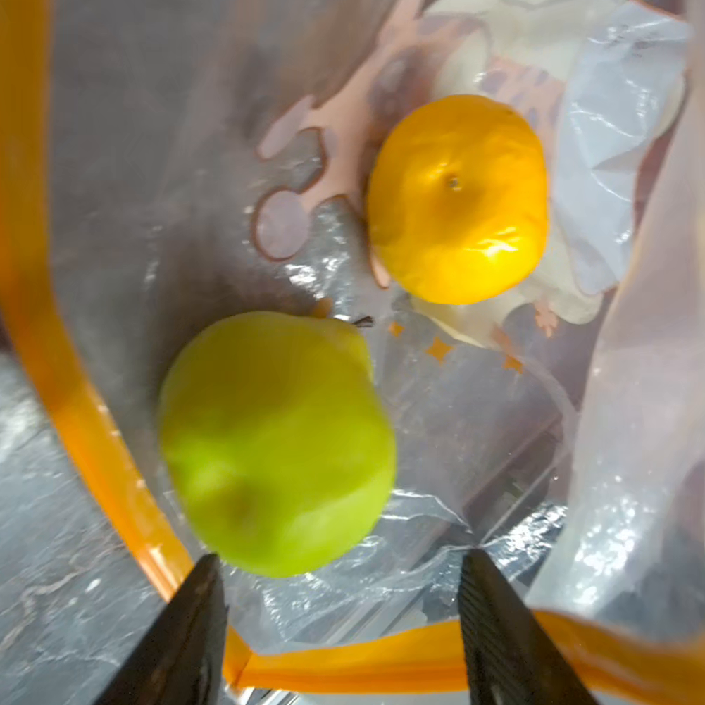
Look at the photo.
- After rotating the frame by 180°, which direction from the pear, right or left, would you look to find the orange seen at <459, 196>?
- left
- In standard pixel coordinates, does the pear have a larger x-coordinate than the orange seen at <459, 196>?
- no
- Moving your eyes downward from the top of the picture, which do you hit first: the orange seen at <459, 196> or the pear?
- the orange
